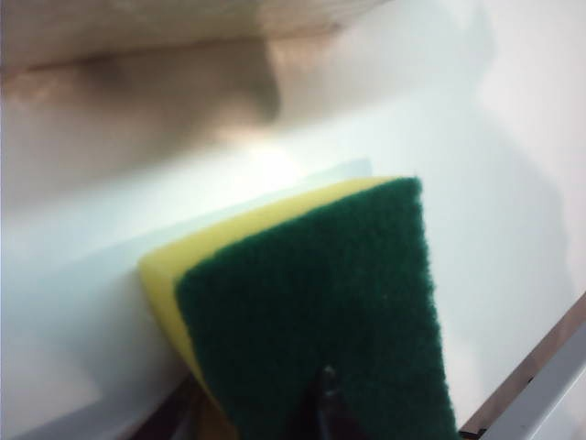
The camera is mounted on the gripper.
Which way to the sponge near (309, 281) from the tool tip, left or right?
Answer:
From what I can see, right.
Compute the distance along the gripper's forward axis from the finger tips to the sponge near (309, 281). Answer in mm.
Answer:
That'd be 8 mm.
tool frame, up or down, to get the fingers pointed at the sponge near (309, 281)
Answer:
It's up in the gripper's frame.
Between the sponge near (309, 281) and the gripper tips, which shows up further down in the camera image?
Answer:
The gripper tips are further down in the camera image.
